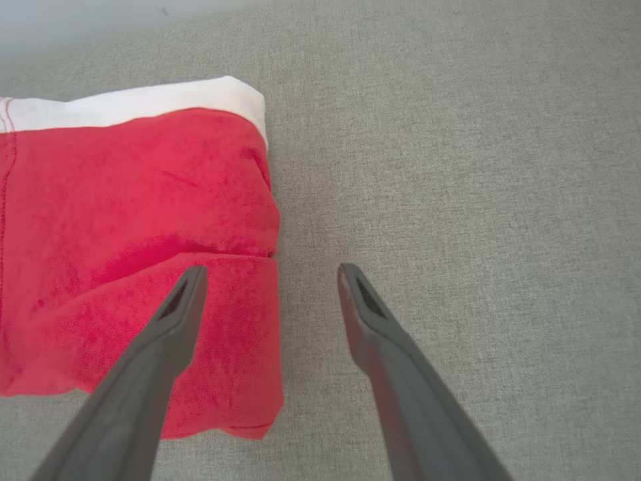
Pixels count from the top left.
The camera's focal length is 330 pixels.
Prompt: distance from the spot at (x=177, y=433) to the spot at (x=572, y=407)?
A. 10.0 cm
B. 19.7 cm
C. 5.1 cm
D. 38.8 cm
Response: B

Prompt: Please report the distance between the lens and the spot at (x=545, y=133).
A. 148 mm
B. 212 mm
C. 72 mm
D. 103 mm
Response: B

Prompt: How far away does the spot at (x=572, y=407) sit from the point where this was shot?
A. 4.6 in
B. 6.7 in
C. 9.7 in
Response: B

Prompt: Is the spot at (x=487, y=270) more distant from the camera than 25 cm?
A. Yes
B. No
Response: B

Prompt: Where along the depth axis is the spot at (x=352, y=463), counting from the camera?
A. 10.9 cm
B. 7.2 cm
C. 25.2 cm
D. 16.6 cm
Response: D

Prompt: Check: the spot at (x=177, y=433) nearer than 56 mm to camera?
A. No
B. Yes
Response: A

